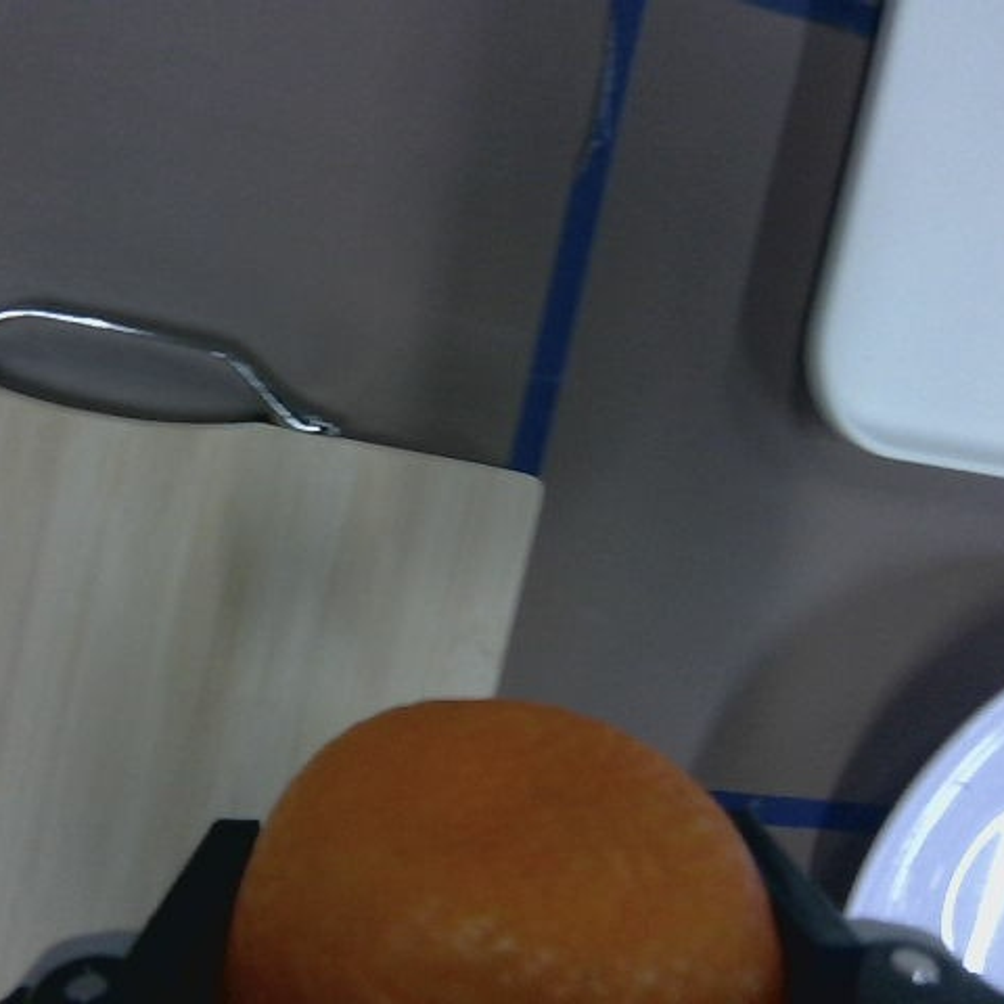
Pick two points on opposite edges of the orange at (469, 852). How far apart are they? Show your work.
Actual size ≈ 6.2 cm
Edge pixels: (254, 852), (747, 852)
Size in the image = 747 − 254 = 493 px
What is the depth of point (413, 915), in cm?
10.5
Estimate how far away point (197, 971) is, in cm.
11.2
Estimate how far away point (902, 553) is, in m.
0.304
